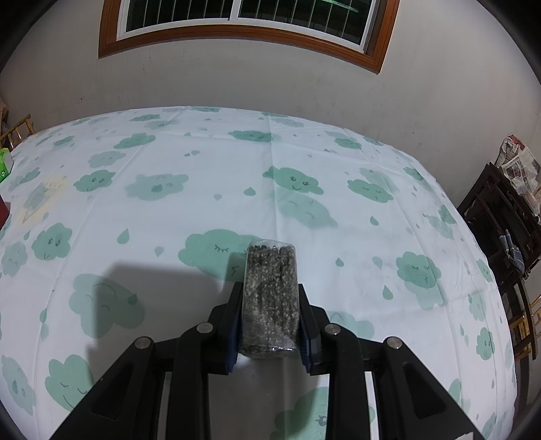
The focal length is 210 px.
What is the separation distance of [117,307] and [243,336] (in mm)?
90

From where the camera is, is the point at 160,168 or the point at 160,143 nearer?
the point at 160,168

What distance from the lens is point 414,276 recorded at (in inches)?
6.39

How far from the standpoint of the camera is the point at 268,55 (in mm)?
707

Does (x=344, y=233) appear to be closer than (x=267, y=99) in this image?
Yes

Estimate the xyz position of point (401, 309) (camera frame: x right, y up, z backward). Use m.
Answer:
(0.111, -0.062, -0.137)

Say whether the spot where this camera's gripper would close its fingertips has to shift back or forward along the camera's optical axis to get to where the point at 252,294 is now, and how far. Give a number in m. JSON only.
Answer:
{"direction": "back", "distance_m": 0.033}

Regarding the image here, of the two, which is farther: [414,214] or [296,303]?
[414,214]

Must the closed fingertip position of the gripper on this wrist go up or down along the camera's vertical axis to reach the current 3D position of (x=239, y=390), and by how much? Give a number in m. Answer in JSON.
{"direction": "down", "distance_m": 0.049}

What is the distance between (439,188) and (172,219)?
19.59 inches

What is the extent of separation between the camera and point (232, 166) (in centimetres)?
22.3

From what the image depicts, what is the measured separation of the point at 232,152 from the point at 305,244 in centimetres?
15.4

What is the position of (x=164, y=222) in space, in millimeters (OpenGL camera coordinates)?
(-83, 10, -156)

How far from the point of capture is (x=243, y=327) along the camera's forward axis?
3.40 inches

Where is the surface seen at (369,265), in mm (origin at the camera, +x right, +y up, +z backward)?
(88, -27, -162)

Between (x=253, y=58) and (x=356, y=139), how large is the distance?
75.7 centimetres

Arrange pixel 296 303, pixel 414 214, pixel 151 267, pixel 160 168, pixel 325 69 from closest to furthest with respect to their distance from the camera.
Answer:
pixel 296 303 → pixel 151 267 → pixel 160 168 → pixel 414 214 → pixel 325 69

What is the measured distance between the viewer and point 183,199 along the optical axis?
17.6 centimetres

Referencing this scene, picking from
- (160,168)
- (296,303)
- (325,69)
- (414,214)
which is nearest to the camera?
(296,303)

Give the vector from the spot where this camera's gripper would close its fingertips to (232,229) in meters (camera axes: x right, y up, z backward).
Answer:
(-0.028, 0.040, -0.034)

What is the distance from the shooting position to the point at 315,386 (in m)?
0.096

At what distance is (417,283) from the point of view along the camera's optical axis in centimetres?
15.8

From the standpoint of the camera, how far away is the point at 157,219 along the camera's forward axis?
0.156m

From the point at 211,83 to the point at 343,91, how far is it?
66.2 cm

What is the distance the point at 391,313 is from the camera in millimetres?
134

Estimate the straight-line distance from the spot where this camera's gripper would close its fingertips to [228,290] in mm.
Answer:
26

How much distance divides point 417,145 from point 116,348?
5.115 feet
